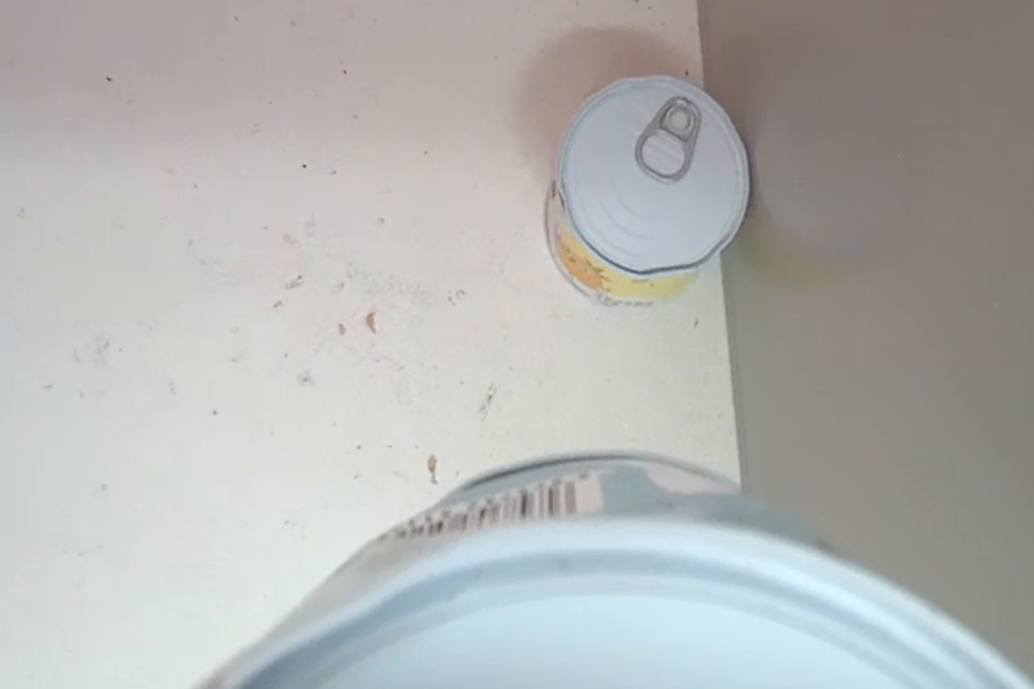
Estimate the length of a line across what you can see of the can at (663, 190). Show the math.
True size ≈ 7.6 cm
Edge pixels: (550, 190), (748, 190)
Size in pixels = 748 − 550 = 198 px
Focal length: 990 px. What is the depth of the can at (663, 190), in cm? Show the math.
Distance from the camera = focal length × true size / size in pixels = 990 × 7.6 / 198 = 38.0 cm
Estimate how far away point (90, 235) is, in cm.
41.3
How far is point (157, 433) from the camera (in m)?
0.41
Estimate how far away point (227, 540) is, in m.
0.41
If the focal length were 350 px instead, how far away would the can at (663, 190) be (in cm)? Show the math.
Distance from the camera = focal length × true size / size in pixels = 350 × 7.6 / 198 = 13.4 cm
